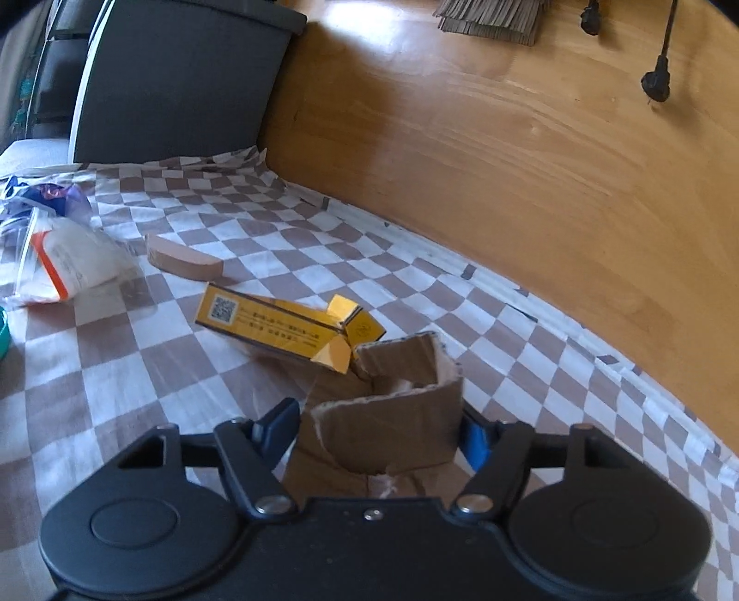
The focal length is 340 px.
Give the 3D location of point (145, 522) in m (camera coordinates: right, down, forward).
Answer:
(-0.041, 0.035, 0.042)

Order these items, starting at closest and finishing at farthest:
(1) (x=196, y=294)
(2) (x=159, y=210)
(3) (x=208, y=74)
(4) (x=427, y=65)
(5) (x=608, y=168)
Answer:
(1) (x=196, y=294) → (5) (x=608, y=168) → (2) (x=159, y=210) → (4) (x=427, y=65) → (3) (x=208, y=74)

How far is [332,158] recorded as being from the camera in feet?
1.612

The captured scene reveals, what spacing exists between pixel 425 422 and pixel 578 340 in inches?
12.11

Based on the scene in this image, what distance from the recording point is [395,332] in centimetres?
27.2

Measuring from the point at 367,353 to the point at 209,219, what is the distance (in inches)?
12.07

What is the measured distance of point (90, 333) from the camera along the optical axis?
152 millimetres

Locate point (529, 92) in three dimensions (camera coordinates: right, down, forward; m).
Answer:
(0.174, -0.263, 0.303)

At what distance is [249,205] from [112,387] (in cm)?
35.9

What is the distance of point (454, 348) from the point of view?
278mm

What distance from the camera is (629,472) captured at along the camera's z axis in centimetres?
5.5

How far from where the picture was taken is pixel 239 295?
16.8 cm

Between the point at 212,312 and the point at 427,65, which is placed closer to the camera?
the point at 212,312

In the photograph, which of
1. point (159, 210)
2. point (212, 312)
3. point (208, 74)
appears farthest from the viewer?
point (208, 74)

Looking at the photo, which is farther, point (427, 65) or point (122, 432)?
point (427, 65)

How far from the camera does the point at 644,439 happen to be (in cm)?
24.6

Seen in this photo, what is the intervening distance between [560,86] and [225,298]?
39.6 cm

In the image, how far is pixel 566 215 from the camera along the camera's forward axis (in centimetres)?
32.2

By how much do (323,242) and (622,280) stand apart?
0.341m

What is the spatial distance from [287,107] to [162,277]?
46.1 cm

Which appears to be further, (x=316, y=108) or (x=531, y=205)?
(x=316, y=108)

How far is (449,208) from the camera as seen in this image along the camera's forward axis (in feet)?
1.326

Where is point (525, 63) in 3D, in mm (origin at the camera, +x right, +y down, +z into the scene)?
(174, -303, 293)
